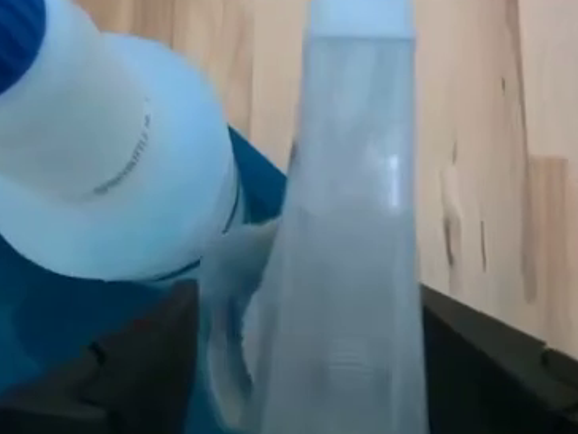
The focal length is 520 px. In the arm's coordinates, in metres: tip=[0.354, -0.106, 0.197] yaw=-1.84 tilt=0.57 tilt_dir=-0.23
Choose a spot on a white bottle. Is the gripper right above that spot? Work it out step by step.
White bottle: pixel (80, 110)
Spot straight below the gripper: (301, 301)
Error right in the picture ≈ -0.049 m
Error up in the picture ≈ 0.042 m
Picture right, in the arm's axes = (cos(yaw), sin(yaw)) = (cos(-1.84), sin(-1.84)) = (-0.266, -0.964)
Picture up, in the arm's axes = (-sin(yaw), cos(yaw)) = (0.964, -0.266)
Move = error right · picture right + error up · picture up = -0.049 · (-0.266, -0.964) + 0.042 · (0.964, -0.266) = (0.054, 0.036) m
Goal = tip + move = (0.354, -0.106) + (0.054, 0.036) = (0.408, -0.070) m
Length of the move = √(0.054² + 0.036²) = 0.065 m
Lined up (within 0.02 m)? 0.065 ≥ 0.02, so no
